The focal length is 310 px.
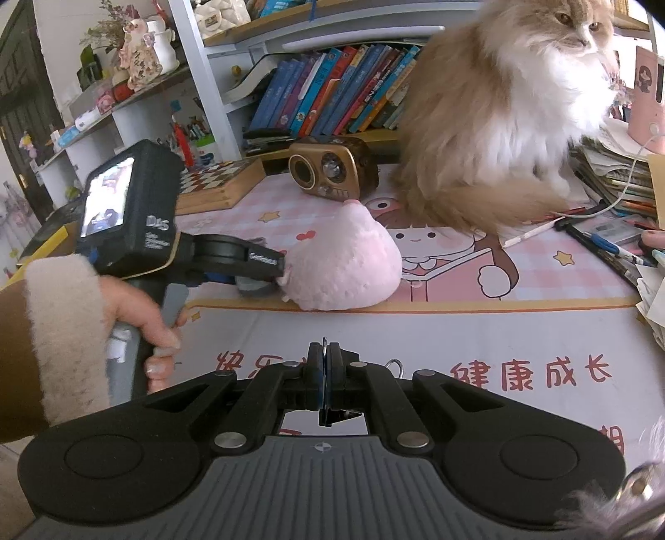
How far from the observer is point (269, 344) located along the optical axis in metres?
0.264

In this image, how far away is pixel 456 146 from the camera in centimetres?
31.3

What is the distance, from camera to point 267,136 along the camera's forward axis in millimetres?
616

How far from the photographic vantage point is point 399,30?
16.32 inches

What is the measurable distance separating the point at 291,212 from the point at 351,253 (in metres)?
0.245

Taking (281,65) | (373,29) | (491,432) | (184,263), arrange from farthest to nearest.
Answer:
(281,65) → (373,29) → (184,263) → (491,432)

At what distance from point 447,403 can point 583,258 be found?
1.006ft

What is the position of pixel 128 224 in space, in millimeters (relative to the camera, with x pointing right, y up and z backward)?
(-107, 29, -149)

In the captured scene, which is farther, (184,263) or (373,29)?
(373,29)

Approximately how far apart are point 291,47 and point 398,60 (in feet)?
0.670

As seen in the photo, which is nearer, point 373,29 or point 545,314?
point 545,314

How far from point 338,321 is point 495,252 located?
17.8cm

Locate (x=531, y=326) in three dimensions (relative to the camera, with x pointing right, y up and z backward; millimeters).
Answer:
(171, -40, -208)

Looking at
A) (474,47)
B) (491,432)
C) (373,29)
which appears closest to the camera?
(491,432)

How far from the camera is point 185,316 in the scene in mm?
320

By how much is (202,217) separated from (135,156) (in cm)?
39.1

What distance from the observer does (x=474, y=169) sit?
12.51 inches

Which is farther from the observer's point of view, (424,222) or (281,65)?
(281,65)

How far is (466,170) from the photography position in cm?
32.2

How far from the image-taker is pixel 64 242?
1.364 feet

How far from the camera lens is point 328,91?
0.550 m

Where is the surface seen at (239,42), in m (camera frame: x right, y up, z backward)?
(-0.184, 0.532, -0.540)

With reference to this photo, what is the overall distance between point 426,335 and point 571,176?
38.9 cm
